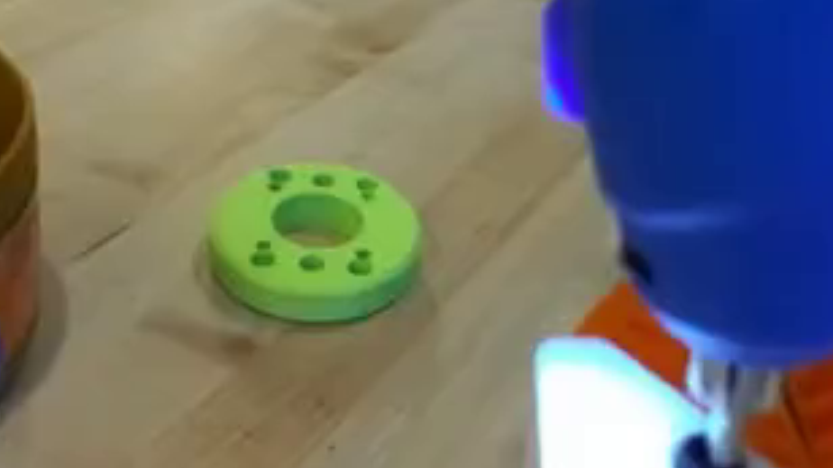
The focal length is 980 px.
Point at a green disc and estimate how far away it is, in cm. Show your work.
Pixel: (315, 223)
Endpoints: (206, 242), (420, 242)
Size in the image = 420 − 206 = 214 px
Physical size ≈ 8.6 cm
Depth = focal length × physical size ÷ size in the image = 980 × 8.6 ÷ 214 = 39.4 cm
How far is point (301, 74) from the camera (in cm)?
54.2
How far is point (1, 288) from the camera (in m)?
0.304
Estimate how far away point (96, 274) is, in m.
0.395
